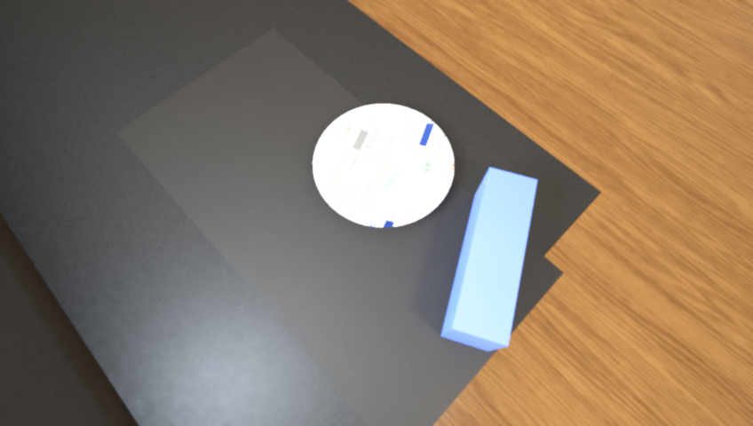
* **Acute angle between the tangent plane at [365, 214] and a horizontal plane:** 23°
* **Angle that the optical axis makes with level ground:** 67°
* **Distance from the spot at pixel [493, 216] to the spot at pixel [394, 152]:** 211 mm
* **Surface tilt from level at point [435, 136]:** 26°
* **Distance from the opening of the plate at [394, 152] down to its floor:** 16 mm
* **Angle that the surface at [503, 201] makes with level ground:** 0°
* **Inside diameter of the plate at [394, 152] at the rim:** 218 mm
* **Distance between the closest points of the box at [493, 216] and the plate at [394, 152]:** 41 mm
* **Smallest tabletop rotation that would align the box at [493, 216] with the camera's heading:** 18°
